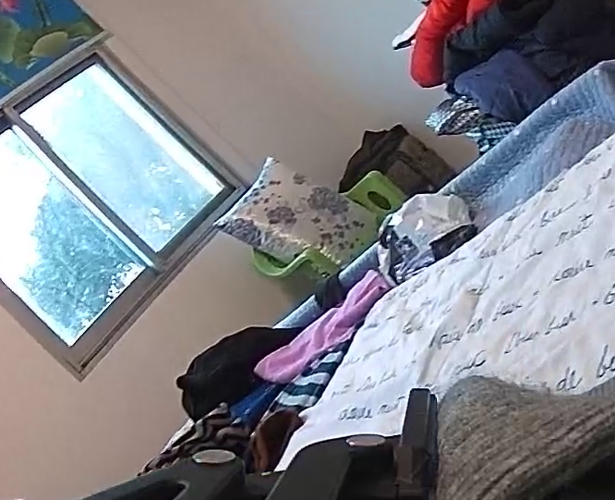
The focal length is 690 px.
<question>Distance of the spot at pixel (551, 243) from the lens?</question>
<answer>roughly 0.587 m</answer>
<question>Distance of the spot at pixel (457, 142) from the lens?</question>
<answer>roughly 2.922 m</answer>
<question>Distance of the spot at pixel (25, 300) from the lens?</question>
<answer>roughly 2.379 m</answer>
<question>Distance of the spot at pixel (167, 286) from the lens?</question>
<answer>roughly 2.645 m</answer>
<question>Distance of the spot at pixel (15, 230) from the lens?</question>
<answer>roughly 2.475 m</answer>
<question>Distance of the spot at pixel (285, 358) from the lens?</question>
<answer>roughly 1.301 m</answer>
